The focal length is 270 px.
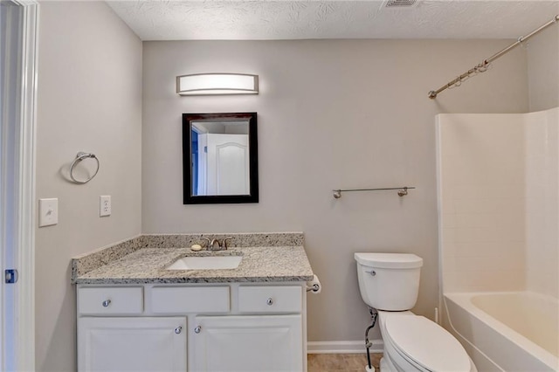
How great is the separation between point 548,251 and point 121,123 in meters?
2.88

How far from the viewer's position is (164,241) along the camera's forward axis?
190cm

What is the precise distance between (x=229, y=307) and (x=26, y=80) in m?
1.25

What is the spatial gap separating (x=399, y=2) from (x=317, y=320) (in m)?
2.08

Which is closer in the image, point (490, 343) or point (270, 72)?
point (490, 343)

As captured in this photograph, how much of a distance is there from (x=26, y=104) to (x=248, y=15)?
1239mm

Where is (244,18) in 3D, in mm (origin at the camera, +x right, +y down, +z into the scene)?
(-221, -1044, 1698)

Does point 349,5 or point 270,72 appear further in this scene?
point 270,72

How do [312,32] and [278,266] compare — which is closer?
[278,266]

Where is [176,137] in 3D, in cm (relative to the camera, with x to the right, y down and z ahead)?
(-73, -34, 193)

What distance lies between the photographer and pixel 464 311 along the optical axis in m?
1.69

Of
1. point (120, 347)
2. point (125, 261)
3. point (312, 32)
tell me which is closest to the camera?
point (120, 347)

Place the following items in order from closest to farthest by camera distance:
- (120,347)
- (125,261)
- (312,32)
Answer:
(120,347) → (125,261) → (312,32)

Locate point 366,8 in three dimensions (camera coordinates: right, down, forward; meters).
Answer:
(0.52, -1.06, 1.62)

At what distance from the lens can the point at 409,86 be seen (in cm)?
195

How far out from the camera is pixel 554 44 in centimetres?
182

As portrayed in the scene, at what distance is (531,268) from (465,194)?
0.67 m

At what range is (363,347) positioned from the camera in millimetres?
1904

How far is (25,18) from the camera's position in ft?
3.43

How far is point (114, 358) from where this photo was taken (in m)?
1.28

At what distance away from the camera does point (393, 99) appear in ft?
6.39

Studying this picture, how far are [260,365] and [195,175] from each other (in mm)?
1233

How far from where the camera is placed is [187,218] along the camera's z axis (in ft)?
6.33
